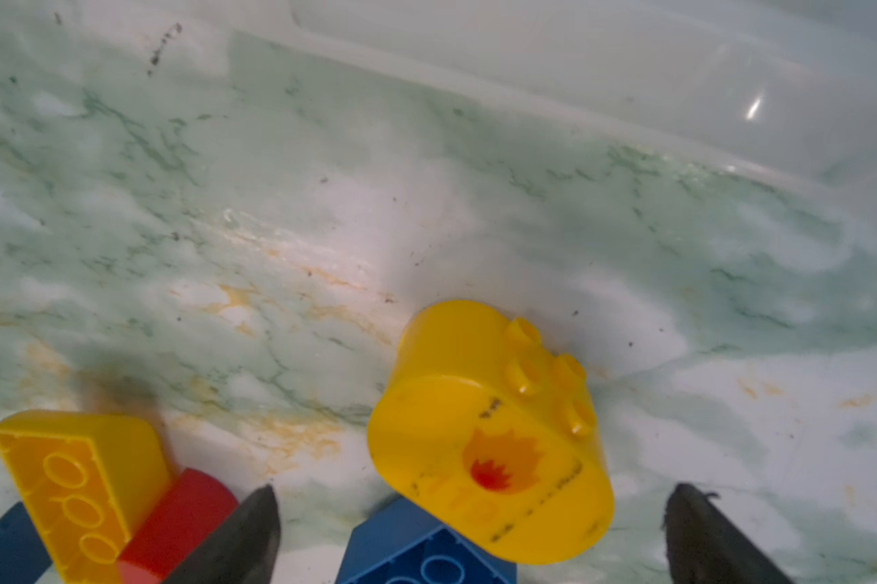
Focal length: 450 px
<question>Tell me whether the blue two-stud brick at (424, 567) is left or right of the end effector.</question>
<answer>Left, that's it.</answer>
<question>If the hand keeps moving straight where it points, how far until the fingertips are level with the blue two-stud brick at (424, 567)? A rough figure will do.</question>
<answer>Close to 2 centimeters.</answer>
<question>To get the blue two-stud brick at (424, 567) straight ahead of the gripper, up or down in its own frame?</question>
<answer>You'd move down.</answer>
